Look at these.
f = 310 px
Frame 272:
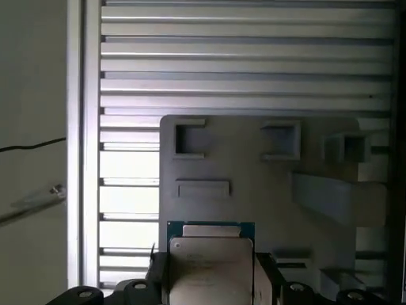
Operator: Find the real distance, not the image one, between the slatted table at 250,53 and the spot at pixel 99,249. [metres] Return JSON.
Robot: {"answer_m": 0.277}
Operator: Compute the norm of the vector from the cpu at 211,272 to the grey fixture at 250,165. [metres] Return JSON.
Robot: {"answer_m": 0.200}
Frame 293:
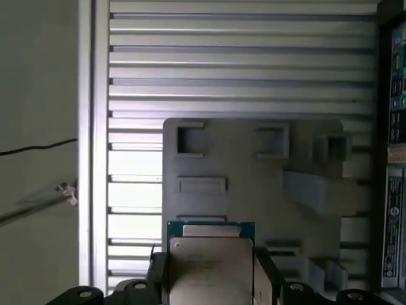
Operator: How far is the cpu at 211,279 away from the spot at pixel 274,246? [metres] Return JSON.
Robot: {"answer_m": 0.245}
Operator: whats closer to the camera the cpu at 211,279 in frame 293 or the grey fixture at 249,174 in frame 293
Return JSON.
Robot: {"answer": "cpu"}
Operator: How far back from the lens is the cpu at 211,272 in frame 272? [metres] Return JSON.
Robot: {"answer_m": 0.155}
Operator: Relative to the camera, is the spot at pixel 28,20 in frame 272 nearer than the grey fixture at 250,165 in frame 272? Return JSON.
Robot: {"answer": false}
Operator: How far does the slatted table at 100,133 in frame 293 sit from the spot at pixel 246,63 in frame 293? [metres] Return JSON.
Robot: {"answer_m": 0.198}
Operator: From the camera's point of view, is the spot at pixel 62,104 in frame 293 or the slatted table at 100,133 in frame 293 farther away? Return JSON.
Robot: {"answer": "spot at pixel 62,104 in frame 293"}
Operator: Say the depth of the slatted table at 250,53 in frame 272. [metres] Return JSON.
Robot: {"answer_m": 0.353}
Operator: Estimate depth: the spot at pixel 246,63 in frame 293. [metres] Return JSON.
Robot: {"answer_m": 0.389}
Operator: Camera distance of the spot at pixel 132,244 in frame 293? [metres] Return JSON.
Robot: {"answer_m": 0.382}
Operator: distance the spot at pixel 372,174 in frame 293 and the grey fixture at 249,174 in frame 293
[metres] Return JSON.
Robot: {"answer_m": 0.149}
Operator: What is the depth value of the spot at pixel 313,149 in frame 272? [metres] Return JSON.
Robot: {"answer_m": 0.347}
